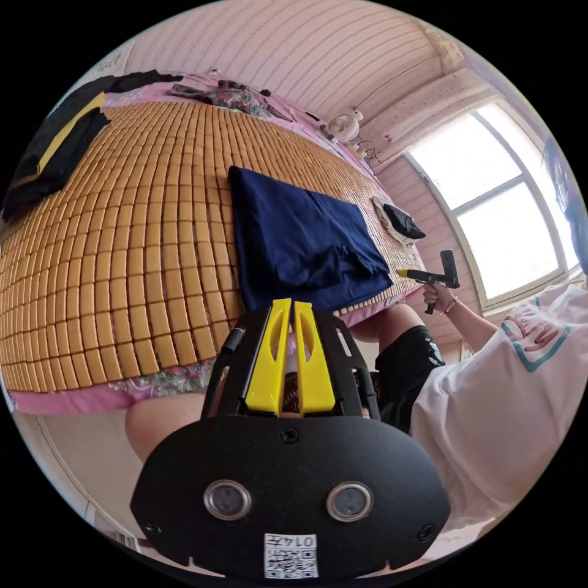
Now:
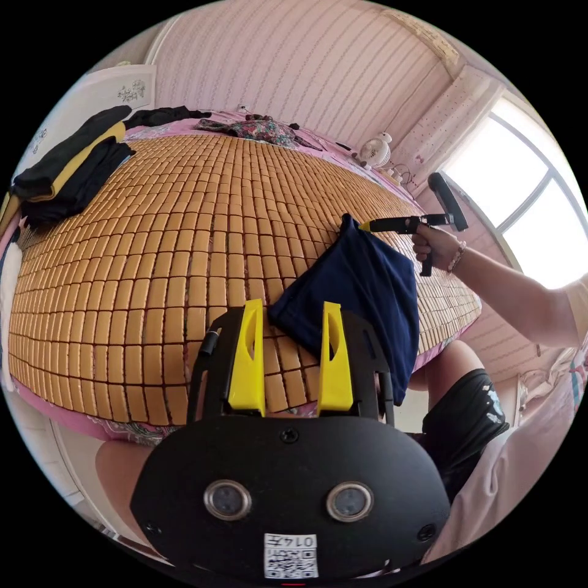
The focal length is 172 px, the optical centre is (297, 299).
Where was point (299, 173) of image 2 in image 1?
[272, 147]
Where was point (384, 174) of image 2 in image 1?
[349, 148]
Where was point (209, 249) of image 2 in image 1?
[207, 220]
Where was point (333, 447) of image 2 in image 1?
on the gripper
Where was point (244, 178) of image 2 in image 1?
[225, 151]
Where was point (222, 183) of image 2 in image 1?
[206, 156]
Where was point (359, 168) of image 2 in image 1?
[326, 141]
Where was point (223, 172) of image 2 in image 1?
[205, 144]
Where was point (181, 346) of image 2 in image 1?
[200, 300]
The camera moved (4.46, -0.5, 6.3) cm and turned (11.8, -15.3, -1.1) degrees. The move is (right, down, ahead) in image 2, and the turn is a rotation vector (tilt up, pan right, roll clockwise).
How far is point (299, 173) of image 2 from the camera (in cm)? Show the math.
Match in image 1: (272, 147)
Lens distortion: too large to triangulate
Depth by eye ≈ 40.4 cm
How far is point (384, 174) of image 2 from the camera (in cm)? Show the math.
Match in image 1: (349, 148)
Lens distortion: too large to triangulate
Depth by eye ≈ 95.1 cm
